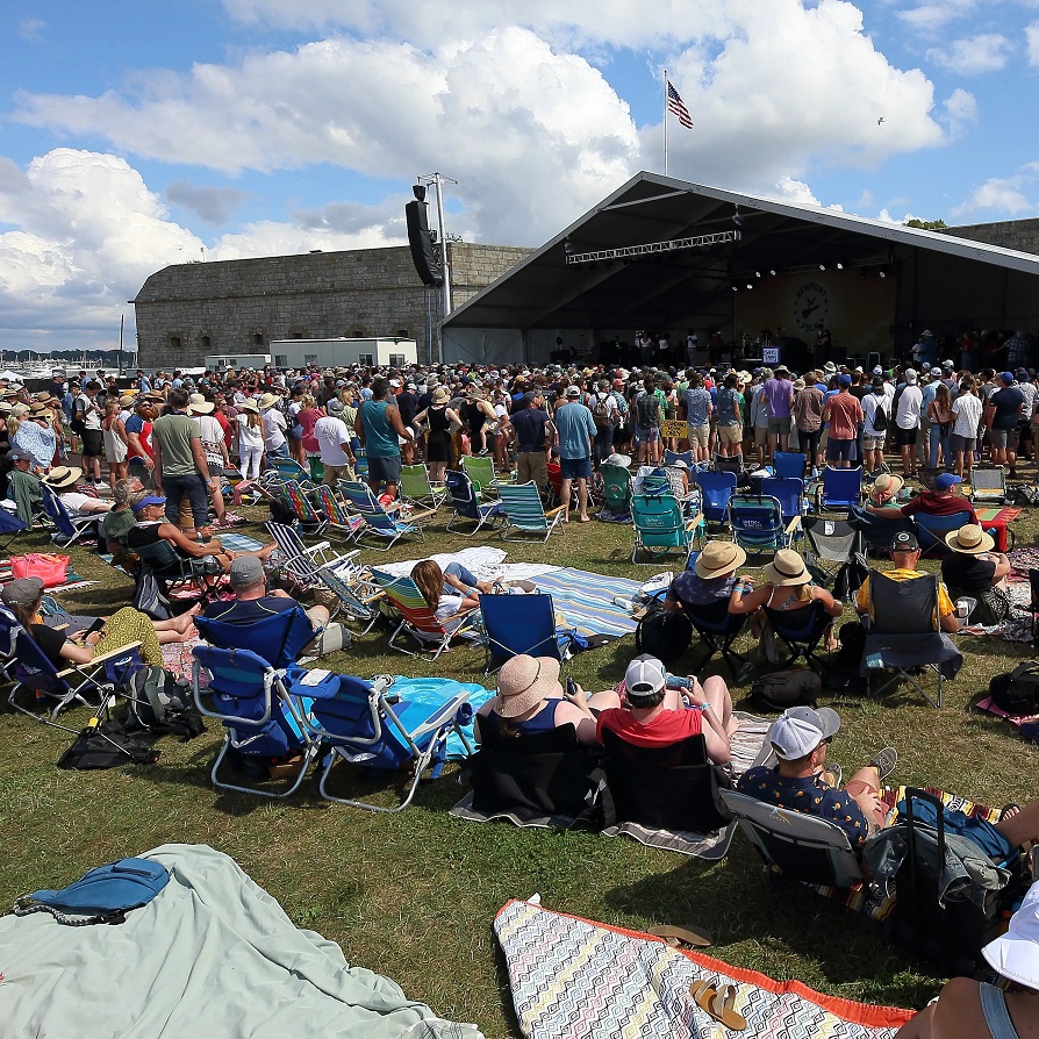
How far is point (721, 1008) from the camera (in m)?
2.78
